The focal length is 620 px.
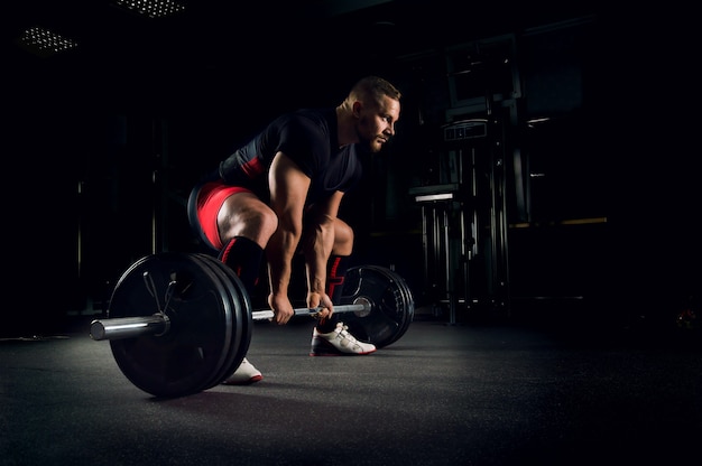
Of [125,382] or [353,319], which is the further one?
[353,319]

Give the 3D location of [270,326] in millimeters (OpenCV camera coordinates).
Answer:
(-573, 669, 4445)

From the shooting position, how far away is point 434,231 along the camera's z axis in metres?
4.83

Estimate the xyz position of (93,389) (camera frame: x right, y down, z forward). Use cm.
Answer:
(-72, 44, 174)

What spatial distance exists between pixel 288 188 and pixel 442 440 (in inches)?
38.4

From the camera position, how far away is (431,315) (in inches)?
199

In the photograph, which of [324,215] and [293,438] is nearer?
[293,438]

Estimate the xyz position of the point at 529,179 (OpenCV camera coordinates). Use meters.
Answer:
(1.45, -0.43, 5.04)

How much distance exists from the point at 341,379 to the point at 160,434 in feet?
2.58

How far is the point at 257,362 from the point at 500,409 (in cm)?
122

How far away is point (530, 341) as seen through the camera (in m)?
3.04

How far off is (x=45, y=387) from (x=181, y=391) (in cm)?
60

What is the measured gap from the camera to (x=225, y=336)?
140cm

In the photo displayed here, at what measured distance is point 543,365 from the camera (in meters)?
2.14

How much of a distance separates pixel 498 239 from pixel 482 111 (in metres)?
1.36

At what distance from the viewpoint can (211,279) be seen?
144cm

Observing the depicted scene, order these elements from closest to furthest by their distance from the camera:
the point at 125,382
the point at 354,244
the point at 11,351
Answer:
the point at 125,382
the point at 11,351
the point at 354,244

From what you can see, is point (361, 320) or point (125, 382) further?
point (361, 320)

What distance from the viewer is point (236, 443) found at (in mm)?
1087

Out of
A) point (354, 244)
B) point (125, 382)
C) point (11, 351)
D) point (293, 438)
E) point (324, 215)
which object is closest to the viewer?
point (293, 438)

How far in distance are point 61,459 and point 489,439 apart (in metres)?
0.71

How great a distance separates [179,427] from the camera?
4.00ft

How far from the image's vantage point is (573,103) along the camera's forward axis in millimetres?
4961
